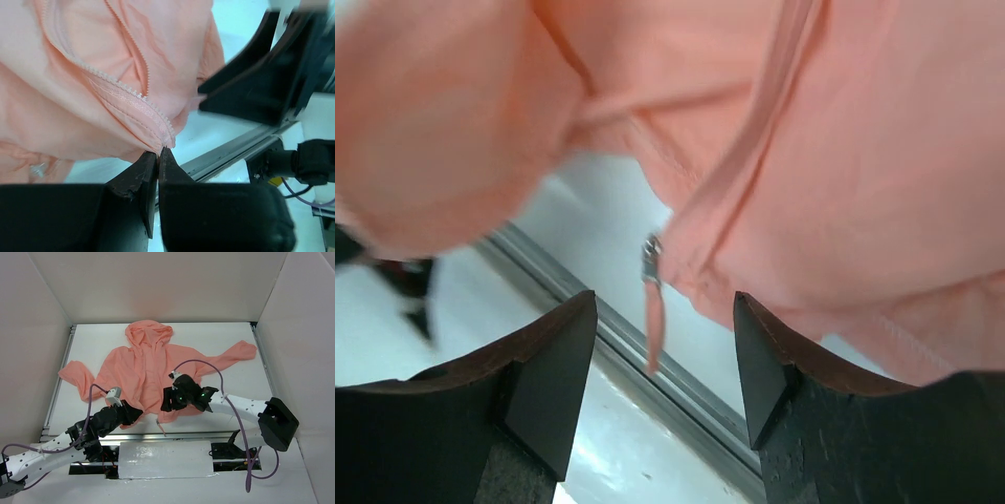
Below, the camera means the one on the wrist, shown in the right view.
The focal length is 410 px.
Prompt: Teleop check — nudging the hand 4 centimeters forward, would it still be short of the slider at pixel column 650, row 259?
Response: yep

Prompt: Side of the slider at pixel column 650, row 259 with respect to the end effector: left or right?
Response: left

